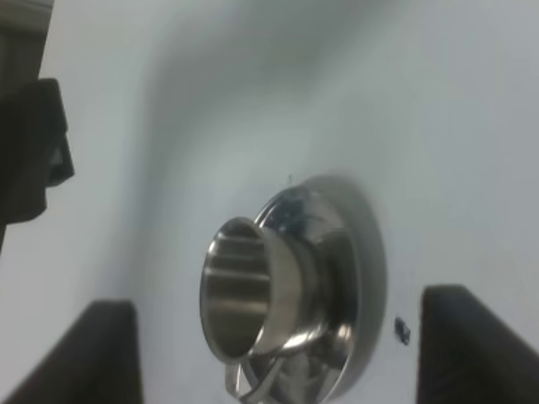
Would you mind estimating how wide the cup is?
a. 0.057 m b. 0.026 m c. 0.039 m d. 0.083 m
a
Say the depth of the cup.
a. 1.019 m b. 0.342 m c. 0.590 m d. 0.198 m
b
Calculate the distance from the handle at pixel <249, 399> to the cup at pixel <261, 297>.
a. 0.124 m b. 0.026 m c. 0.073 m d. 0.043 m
d
